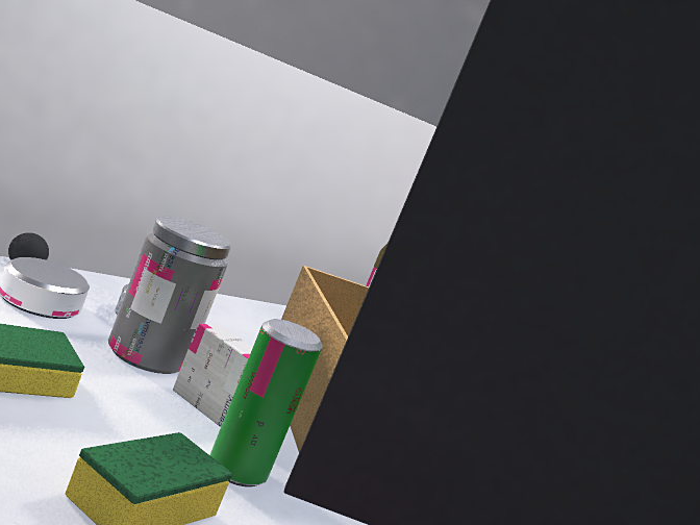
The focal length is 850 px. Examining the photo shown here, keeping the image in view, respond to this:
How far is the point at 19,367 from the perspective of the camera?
2.302ft

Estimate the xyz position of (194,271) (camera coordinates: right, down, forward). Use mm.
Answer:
(-150, 9, 827)

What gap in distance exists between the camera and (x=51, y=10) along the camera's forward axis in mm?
1091

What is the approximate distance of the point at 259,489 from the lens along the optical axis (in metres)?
0.712

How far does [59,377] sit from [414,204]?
404 millimetres

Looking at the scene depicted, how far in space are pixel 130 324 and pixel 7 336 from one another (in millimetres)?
133

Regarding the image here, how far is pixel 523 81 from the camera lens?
1.455ft

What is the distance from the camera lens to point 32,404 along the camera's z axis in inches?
27.68

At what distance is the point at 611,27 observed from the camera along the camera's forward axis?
43.6 centimetres

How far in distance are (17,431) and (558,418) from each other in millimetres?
413

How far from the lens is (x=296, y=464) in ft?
1.605

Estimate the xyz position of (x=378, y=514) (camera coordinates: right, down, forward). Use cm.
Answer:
(1.7, 14.7, 49.4)

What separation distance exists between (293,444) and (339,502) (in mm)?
332

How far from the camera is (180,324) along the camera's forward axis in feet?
2.760

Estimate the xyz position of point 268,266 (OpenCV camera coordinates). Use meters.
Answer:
(-0.137, 0.006, 1.436)

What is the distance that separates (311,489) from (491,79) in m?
0.252

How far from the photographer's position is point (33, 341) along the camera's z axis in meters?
0.742
